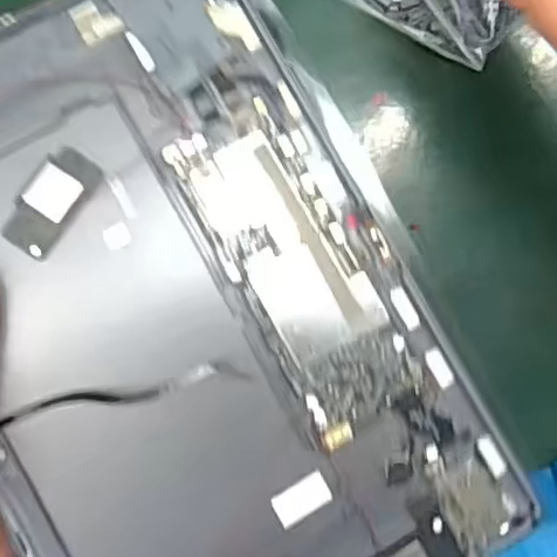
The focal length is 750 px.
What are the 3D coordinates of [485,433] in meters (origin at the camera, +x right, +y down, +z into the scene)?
(0.076, 0.055, 0.291)

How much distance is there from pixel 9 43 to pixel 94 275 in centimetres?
9.3

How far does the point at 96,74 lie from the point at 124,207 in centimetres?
5.2

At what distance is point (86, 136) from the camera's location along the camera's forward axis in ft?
0.906

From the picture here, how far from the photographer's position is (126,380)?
28.0 cm

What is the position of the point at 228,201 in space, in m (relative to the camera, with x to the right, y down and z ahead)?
(-0.019, -0.030, 0.279)

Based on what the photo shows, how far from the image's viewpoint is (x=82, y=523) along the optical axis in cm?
28.0

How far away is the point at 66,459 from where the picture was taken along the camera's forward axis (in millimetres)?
280

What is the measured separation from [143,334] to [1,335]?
5.0 cm

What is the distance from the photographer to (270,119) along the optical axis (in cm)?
28.1

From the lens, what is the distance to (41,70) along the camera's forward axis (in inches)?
10.82

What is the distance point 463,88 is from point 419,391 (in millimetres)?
157

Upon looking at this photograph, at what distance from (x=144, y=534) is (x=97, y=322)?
7.8 cm

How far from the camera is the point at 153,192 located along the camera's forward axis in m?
0.279

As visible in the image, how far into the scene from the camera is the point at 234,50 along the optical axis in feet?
0.907

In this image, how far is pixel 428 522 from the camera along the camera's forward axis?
28.6cm

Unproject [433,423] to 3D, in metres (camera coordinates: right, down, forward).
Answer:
(0.056, 0.051, 0.286)

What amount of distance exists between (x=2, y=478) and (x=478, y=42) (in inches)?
10.29
